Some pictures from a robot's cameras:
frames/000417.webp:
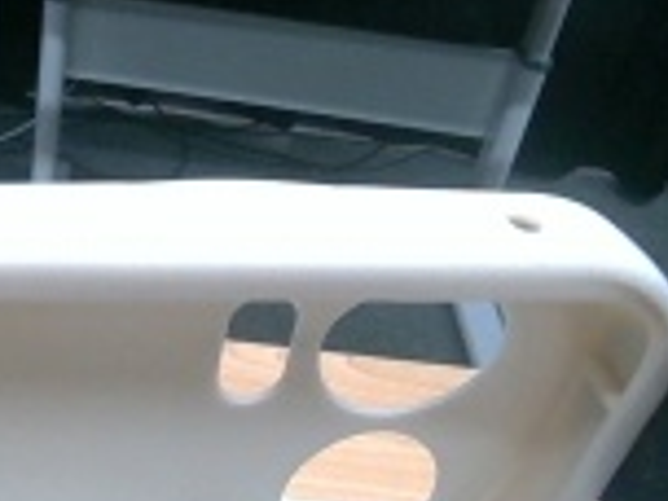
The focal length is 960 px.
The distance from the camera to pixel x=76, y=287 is 0.07 m.
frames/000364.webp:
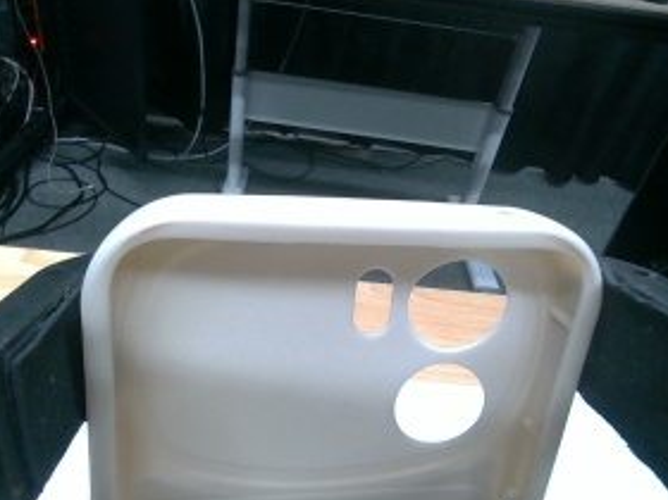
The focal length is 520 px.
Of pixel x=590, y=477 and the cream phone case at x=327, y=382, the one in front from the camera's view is the cream phone case at x=327, y=382.
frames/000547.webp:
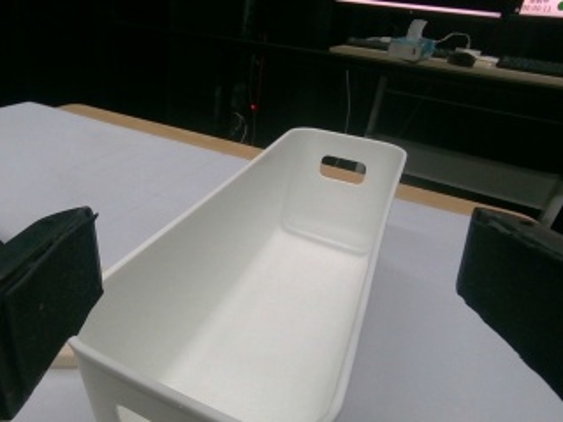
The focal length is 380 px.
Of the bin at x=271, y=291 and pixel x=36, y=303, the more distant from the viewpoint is the bin at x=271, y=291.
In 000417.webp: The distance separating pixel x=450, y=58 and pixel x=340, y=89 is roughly 0.18 m.
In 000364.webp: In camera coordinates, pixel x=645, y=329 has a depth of 0.08 m.
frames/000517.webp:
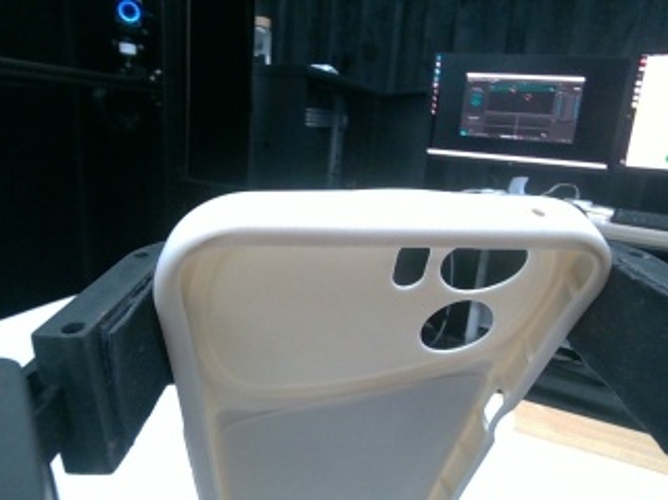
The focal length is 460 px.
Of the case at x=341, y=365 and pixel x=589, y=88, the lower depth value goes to the case at x=341, y=365.
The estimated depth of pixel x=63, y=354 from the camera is 0.06 m.
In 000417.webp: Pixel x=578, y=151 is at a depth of 2.07 m.
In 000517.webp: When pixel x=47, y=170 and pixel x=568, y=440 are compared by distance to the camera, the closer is pixel x=568, y=440.
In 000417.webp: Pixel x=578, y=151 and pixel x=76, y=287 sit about 2.07 m from each other.
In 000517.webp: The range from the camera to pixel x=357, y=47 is 2.18 m.
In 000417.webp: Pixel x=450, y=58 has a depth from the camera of 1.65 m.
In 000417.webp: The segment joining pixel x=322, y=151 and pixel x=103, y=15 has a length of 0.67 m.
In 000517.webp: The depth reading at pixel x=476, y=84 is 1.55 m.
